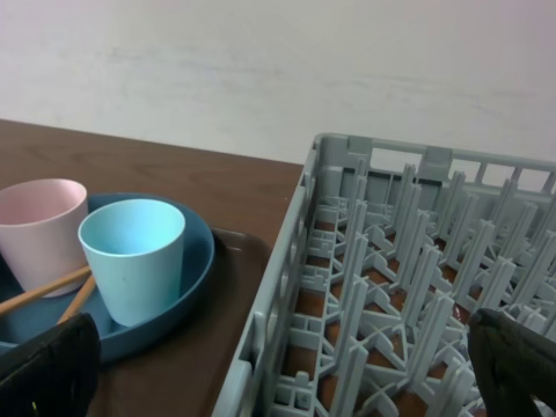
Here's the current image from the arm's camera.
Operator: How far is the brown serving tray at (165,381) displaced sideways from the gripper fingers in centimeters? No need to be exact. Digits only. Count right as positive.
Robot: -8
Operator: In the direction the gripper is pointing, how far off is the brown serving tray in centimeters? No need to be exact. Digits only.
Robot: 12
